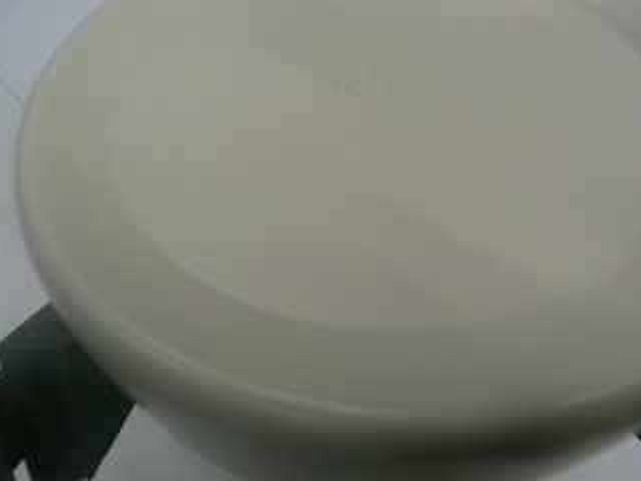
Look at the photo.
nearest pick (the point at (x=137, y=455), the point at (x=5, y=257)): the point at (x=137, y=455)
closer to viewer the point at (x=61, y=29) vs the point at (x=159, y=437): the point at (x=159, y=437)
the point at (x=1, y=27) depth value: 271 millimetres
